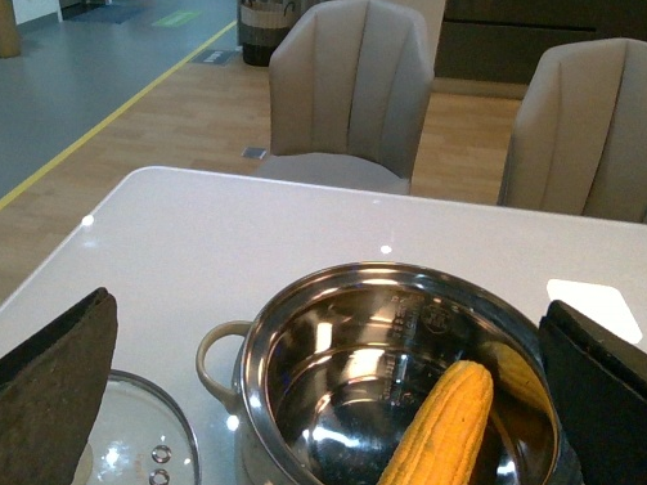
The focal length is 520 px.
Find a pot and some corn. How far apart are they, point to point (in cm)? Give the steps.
Pot: pixel (293, 331), depth: about 41.8 cm
Corn: pixel (437, 434), depth: about 33.4 cm
Gap across the image: about 10.4 cm
Depth gap = 41.8 - 33.4 = 8.4 cm
Total distance = sqrt(gap across the image^2 + depth gap^2) = sqrt(10.4^2 + 8.4^2) = 13.4 cm
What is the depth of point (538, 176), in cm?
102.9
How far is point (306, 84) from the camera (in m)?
1.378
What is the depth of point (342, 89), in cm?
137.6
